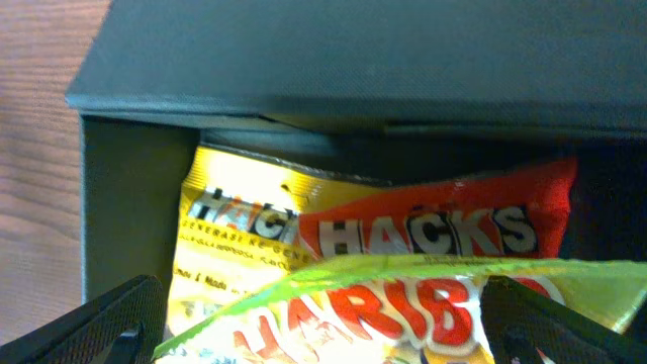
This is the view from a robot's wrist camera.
(1) Does reaching the lid mean moving the hand left or right? Tell me briefly.
Solution: From the hand's current position, the lid is to the right.
(2) End effector frame, image vertical: up or down toward the lid? Tell me briefly.
Solution: In this camera frame, the fingers aim at the lid once they move up.
(3) how far in front of the tool tip is the lid, along the approach
Tell me briefly.
Solution: The gripper's remaining advance to be level with the lid is 0.025 meters.
